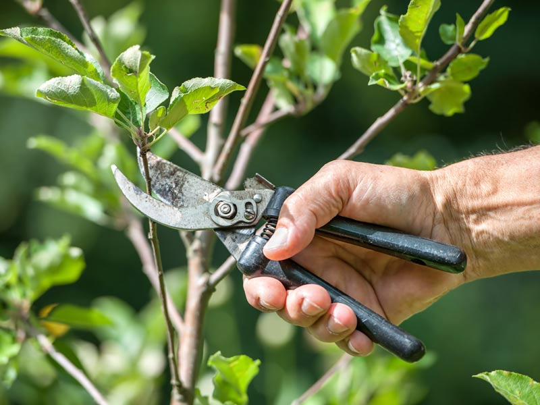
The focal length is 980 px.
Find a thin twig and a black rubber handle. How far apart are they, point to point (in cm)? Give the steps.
Thin twig: pixel (162, 288), depth ≈ 55.2 cm
Black rubber handle: pixel (362, 312), depth ≈ 53.8 cm
Offset in the image plane ≈ 11.2 cm
Depth offset = 55.2 − 53.8 = 1.4 cm
Straight-line distance = √(offset in the image plane² + depth offset²) = √(11.2² + 1.4²) = 11.3 cm
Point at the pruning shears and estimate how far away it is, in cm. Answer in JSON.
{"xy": [250, 244], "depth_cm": 56.0}
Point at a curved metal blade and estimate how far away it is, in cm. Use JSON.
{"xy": [164, 209], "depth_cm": 53.6}
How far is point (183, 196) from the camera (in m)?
0.568
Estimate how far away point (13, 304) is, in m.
0.654
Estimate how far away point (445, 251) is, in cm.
53.5
